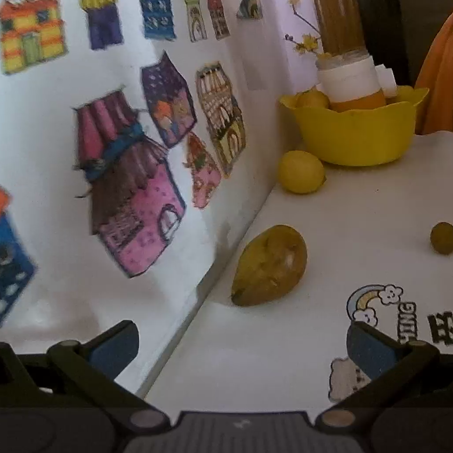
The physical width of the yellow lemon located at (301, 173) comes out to 0.058 meters.
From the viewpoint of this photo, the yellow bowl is 0.377 meters away.
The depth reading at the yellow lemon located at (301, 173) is 0.386 meters.
